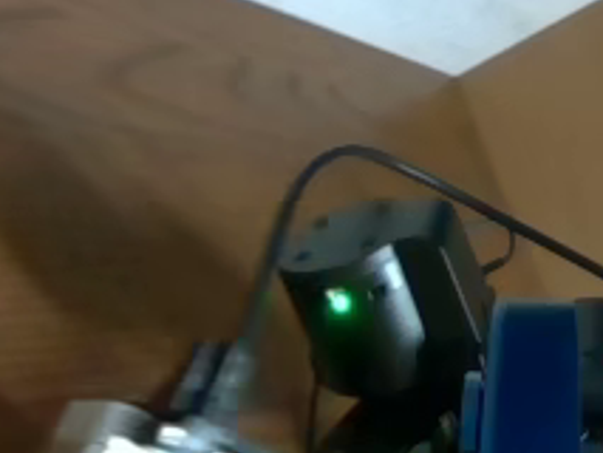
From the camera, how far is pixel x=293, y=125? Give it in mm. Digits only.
770
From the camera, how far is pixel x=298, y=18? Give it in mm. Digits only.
872
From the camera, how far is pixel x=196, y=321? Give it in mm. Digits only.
570
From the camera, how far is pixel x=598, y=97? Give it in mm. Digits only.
1093
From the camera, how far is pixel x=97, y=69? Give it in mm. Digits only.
593
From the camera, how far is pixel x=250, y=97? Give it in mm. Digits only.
733
